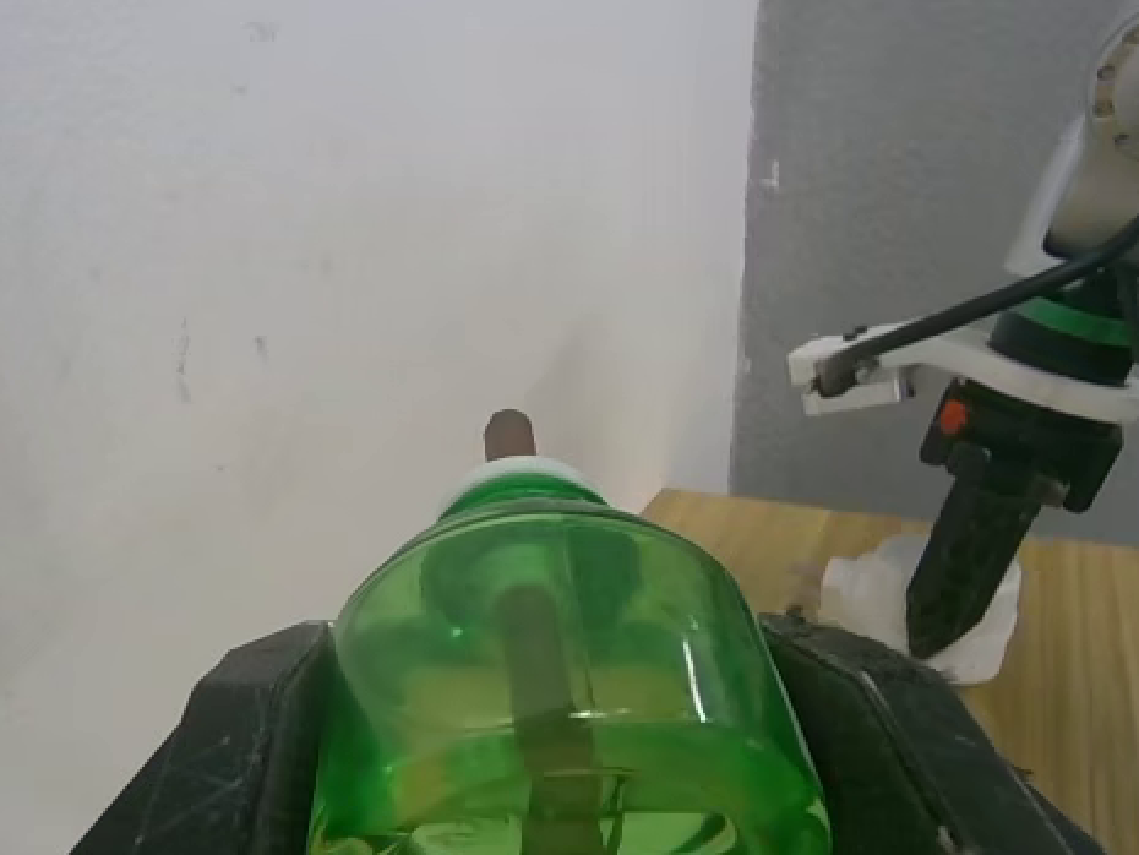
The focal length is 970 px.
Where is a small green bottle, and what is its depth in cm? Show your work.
Pixel: (571, 809)
Edge pixels: (329, 711), (809, 768)
Apparent size = sqrt((809 - 329)^2 + (768 - 711)^2) = 483 px
Physical size ≈ 3.9 cm
Distance = focal length * physical size / apparent size = 970 * 3.9 / 483 = 7.8 cm
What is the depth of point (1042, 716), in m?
0.35
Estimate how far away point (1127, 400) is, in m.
0.31
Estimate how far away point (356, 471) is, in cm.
29.3
